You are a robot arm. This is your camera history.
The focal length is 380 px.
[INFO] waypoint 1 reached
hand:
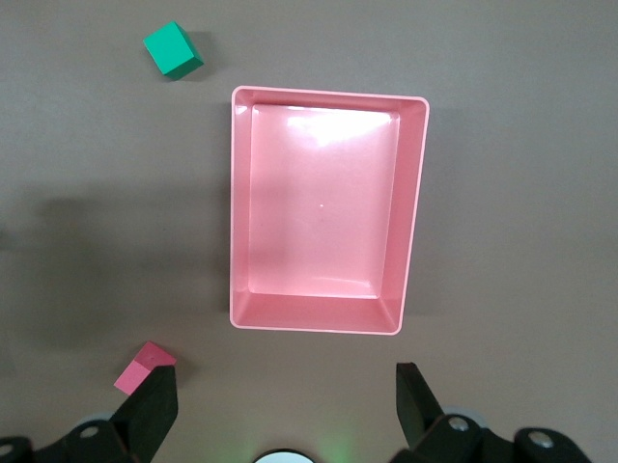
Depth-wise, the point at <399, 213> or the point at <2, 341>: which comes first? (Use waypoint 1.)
point at <399, 213>
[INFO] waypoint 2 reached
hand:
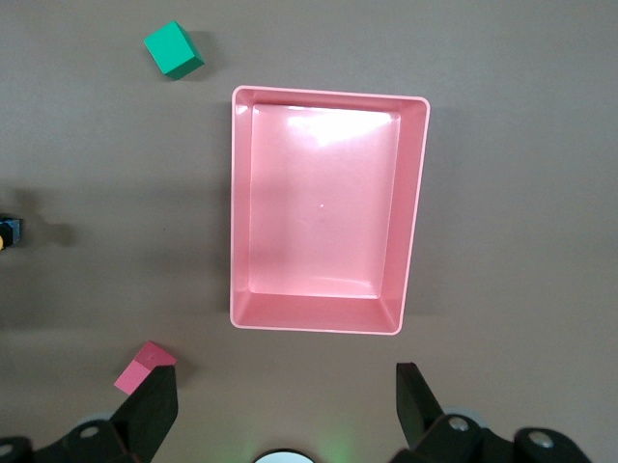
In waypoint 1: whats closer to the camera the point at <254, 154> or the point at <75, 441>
point at <75, 441>
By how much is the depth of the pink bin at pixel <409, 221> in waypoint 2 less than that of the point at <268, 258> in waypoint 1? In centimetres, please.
10.4
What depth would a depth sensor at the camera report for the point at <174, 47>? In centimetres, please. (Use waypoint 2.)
48.1
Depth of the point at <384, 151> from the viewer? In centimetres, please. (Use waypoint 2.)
56.0
